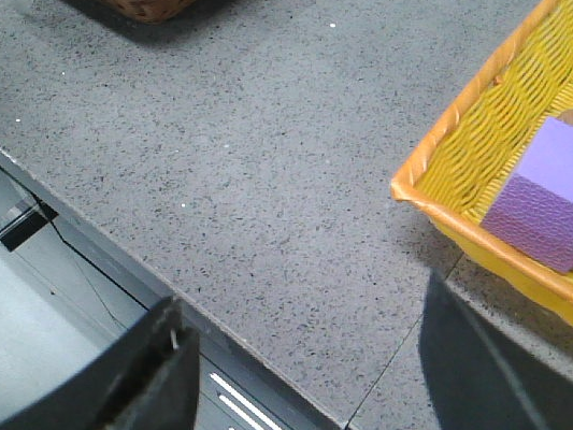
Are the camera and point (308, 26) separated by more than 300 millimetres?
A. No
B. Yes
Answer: B
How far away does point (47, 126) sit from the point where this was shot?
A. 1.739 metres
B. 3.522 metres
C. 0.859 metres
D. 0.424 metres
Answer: D
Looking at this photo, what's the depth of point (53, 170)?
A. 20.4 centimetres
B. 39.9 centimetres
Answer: B
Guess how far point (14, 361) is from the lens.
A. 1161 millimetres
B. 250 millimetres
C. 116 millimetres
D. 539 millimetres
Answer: A
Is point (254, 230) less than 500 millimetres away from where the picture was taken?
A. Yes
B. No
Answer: A
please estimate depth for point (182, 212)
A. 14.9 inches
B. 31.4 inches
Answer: A
